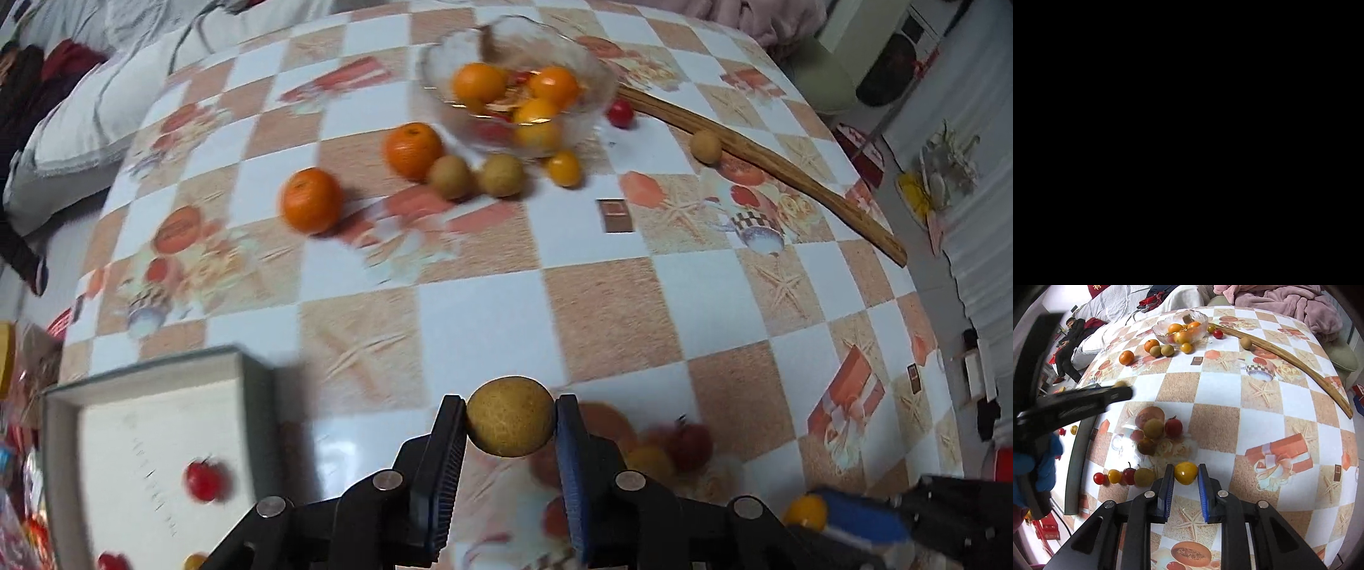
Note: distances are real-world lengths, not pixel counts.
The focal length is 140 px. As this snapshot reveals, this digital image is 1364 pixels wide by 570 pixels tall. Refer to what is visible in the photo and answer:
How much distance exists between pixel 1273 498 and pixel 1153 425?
176mm

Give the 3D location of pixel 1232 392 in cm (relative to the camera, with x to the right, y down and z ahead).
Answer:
(6.8, -6.2, 18.1)

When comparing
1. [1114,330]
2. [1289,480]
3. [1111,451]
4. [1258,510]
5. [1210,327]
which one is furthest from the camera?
[1114,330]

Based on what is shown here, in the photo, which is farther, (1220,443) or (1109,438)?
(1109,438)

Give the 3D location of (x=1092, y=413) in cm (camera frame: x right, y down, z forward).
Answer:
(-7.0, -1.6, 8.4)

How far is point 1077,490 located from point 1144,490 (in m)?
0.17

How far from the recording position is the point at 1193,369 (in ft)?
0.70

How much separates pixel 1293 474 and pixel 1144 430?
205mm

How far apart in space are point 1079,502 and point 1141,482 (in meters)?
0.19

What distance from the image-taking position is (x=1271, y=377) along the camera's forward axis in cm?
17.2

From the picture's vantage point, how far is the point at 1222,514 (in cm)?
6.2

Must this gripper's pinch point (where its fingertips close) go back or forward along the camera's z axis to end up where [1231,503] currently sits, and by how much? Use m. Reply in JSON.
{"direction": "back", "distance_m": 0.063}

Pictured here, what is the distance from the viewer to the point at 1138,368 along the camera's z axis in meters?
0.26

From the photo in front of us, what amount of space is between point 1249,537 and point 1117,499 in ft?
0.61

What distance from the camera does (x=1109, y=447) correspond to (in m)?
0.21

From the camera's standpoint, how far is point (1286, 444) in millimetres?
137

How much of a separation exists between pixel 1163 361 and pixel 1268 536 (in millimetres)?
294

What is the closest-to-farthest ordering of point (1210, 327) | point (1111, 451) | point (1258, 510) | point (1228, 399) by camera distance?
1. point (1258, 510)
2. point (1228, 399)
3. point (1111, 451)
4. point (1210, 327)

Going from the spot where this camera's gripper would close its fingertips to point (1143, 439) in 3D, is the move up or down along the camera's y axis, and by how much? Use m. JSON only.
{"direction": "up", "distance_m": 0.029}

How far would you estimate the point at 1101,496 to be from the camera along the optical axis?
18.1cm

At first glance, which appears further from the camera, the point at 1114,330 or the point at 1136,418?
the point at 1114,330

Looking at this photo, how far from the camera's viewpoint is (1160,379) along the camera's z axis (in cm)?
22.6

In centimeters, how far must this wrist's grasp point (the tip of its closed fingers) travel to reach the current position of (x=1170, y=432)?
5.9

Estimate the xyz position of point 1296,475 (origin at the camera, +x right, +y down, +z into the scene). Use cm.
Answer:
(13.8, 5.1, 12.1)

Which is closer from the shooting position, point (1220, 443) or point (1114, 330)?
point (1220, 443)

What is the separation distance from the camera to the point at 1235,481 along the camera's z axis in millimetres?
142

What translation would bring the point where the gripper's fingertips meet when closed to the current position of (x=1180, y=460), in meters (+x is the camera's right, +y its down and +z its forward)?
(-0.007, -0.004, 0.039)
